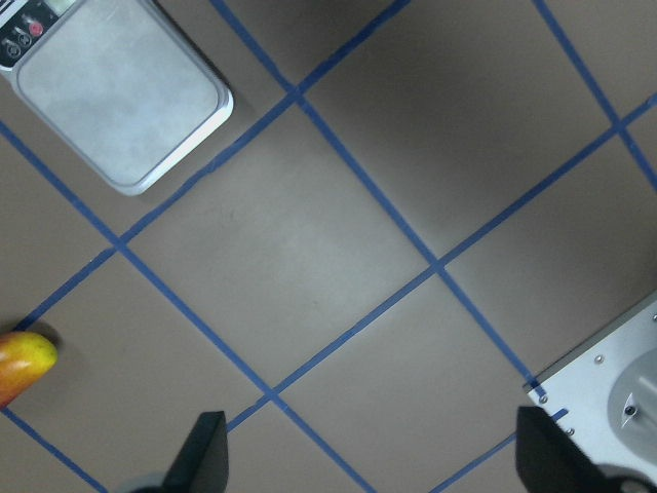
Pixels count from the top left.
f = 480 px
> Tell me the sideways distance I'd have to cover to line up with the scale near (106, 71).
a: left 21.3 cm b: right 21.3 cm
a
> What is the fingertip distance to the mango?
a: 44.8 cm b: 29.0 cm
a
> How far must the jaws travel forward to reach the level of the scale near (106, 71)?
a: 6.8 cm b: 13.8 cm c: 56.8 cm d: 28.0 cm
d
